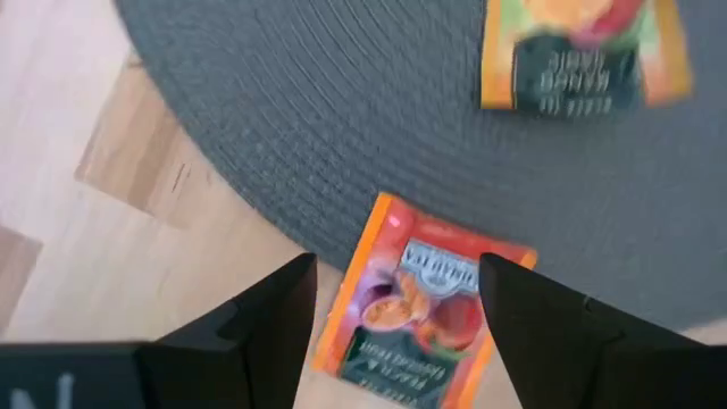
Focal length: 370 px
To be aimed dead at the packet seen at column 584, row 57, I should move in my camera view up.
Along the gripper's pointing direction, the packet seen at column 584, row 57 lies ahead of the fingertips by 4.6 centimeters.
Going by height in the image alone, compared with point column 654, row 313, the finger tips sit higher.
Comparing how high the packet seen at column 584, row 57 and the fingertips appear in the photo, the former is higher.
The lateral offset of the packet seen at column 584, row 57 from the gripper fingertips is 6.9 centimeters to the right.
